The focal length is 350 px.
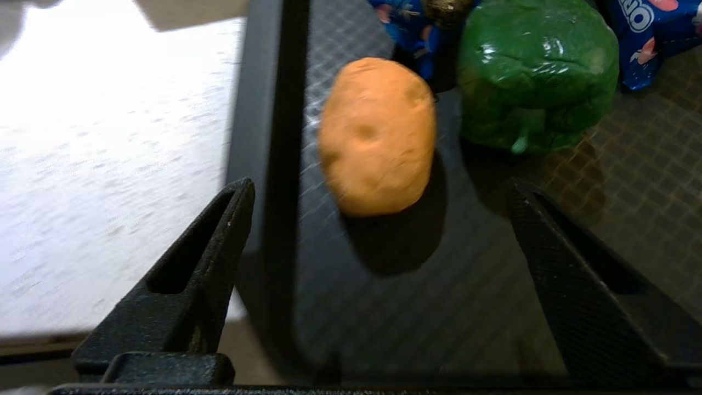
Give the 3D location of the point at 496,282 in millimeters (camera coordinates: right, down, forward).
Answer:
(78, 45, 190)

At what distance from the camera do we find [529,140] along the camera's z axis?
18.5 centimetres

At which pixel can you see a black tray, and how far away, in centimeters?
[384,307], 19.0 centimeters

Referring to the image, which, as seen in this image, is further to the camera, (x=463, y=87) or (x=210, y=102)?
(x=210, y=102)

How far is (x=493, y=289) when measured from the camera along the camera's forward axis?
18.9 centimetres

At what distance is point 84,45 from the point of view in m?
0.278

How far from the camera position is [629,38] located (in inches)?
8.14

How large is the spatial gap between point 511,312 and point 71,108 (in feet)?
1.071

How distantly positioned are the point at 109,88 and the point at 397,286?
0.833ft

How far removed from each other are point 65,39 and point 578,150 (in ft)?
1.270

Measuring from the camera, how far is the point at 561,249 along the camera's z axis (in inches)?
3.51

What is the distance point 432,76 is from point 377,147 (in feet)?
0.326

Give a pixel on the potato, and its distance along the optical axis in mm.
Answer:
[378, 136], 163 mm

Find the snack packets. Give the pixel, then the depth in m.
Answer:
(653, 33), 0.199 m

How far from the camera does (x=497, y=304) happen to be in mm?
187

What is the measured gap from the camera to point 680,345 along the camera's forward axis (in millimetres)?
63

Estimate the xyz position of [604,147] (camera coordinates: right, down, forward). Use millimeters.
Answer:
(150, -31, 208)

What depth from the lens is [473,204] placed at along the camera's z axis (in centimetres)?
20.5

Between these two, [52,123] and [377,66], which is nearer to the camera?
[377,66]
